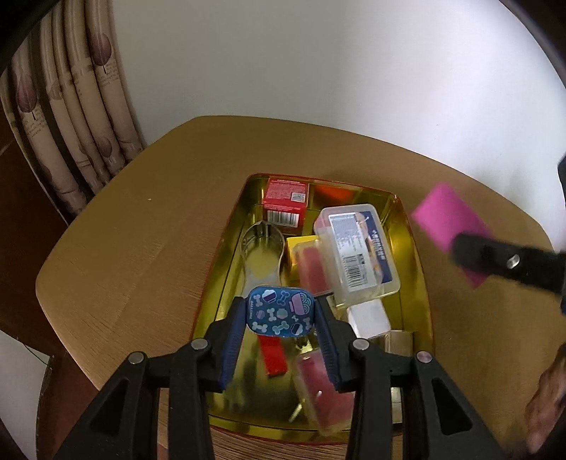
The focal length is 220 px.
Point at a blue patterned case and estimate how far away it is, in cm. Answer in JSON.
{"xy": [279, 311], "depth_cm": 11.5}
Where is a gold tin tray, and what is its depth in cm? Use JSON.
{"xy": [422, 283], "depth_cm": 16.8}
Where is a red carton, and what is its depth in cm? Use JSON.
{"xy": [286, 205], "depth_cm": 22.6}
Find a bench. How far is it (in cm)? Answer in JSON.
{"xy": [141, 226], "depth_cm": 26.8}
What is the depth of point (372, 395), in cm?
5.3
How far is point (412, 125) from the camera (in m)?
0.391
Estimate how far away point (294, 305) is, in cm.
11.6
